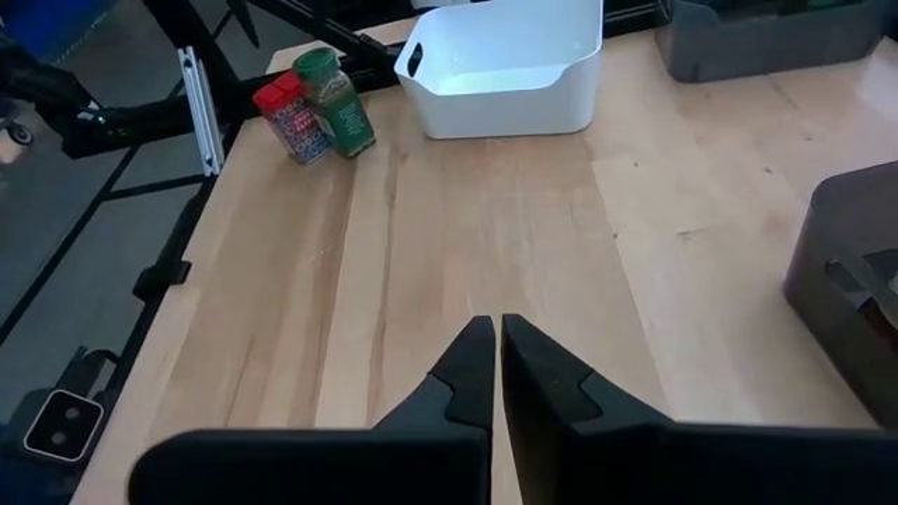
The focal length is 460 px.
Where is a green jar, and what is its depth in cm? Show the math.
Position in the image: (329, 91)
Edges: (307, 52), (360, 151)
Size in pixels = √((360 - 307)² + (151 - 52)²) = 112 px
Real size ≈ 11.0 cm
Distance = focal length · real size / size in pixels = 460 · 11.0 / 112 = 45.2 cm
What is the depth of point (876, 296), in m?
0.220
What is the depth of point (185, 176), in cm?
218.3
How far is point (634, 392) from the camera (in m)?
0.284
